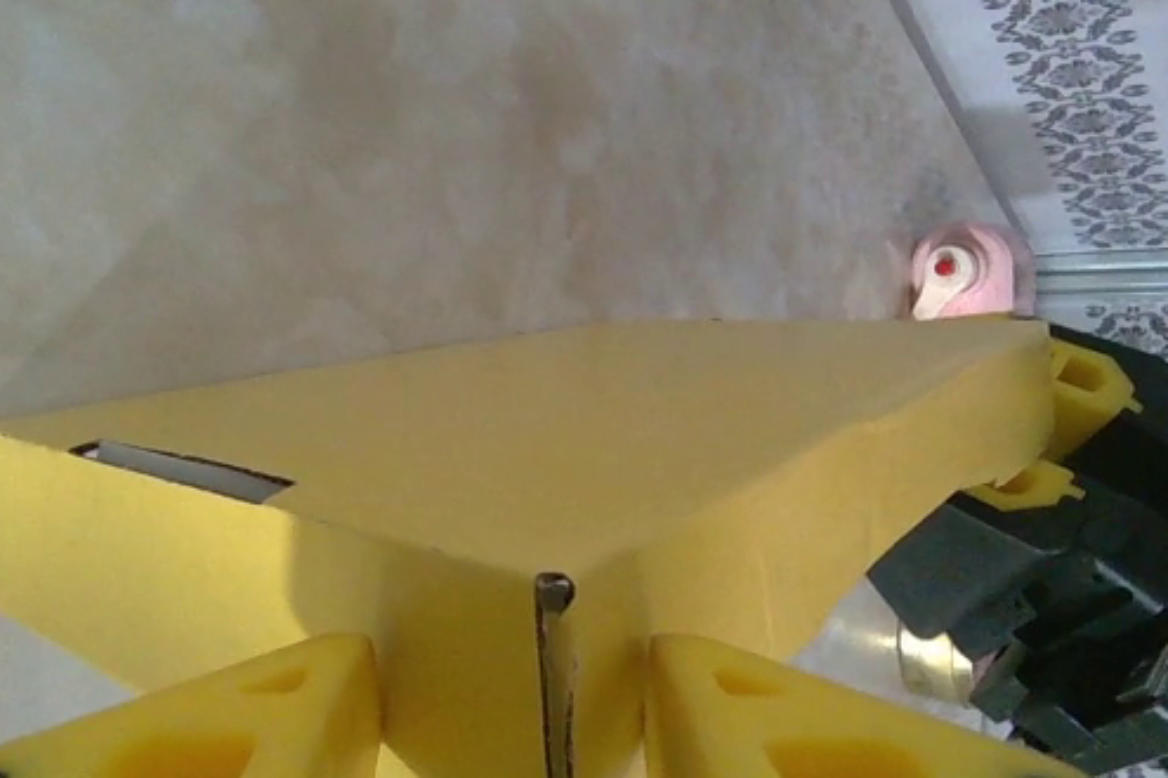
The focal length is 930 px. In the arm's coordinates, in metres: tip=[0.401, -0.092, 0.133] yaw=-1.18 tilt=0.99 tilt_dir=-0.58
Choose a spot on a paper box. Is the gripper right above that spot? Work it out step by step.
Paper box: pixel (508, 510)
Spot straight below the gripper: (509, 681)
Error right in the picture ≈ 0.006 m
Error up in the picture ≈ 0.016 m
Picture right, in the arm's axes = (cos(yaw), sin(yaw)) = (cos(-1.18), sin(-1.18)) = (0.381, -0.925)
Picture up, in the arm's axes = (-sin(yaw), cos(yaw)) = (0.925, 0.381)
Move = error right × picture right + error up × picture up = 0.006 × (0.381, -0.925) + 0.016 × (0.925, 0.381) = (0.017, 0.001) m
Goal = tip + move = (0.401, -0.092) + (0.017, 0.001) = (0.418, -0.091) m
Distance to move = √(0.017² + 0.001²) = 0.017 m
Lined up (within 0.02 m)? 0.017 < 0.02, so yes
